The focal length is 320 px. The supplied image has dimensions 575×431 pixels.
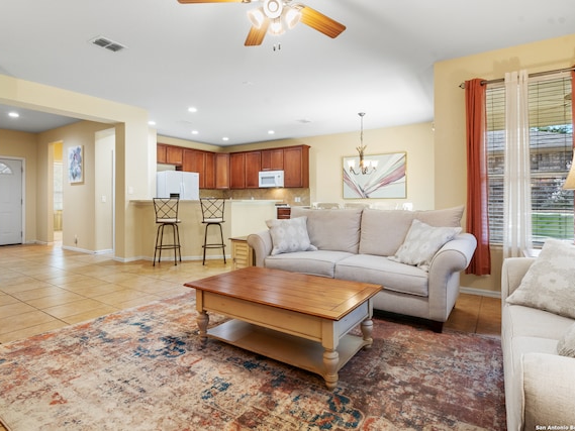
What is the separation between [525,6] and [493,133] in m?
1.18

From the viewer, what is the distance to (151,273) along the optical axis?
14.9 ft

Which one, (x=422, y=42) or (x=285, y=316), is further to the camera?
(x=422, y=42)

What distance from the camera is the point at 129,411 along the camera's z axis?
61.1 inches

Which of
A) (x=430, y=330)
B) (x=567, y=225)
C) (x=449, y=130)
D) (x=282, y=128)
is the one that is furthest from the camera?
(x=282, y=128)

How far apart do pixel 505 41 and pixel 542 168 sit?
51.3 inches

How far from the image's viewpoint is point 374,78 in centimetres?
397

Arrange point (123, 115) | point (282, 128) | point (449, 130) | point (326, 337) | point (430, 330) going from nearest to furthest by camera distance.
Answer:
point (326, 337)
point (430, 330)
point (449, 130)
point (123, 115)
point (282, 128)

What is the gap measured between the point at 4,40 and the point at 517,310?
4779 mm

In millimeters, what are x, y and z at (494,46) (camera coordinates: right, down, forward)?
(2119, -1724, 3207)

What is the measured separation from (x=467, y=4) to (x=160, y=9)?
2.47 meters

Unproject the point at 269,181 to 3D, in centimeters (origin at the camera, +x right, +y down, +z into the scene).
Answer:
(-43, -83, 778)

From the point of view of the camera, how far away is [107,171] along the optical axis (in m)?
6.22

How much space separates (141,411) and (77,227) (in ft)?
20.6

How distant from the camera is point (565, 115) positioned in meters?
3.00

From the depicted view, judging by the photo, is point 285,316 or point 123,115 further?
point 123,115

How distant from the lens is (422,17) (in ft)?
8.86

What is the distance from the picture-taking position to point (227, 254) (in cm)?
568

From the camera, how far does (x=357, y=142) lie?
688 centimetres

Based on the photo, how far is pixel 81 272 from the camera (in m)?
4.66

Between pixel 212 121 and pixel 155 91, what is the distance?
1695mm

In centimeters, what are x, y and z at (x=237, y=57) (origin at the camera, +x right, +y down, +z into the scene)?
(-53, -171, 348)

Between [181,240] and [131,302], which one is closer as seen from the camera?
[131,302]
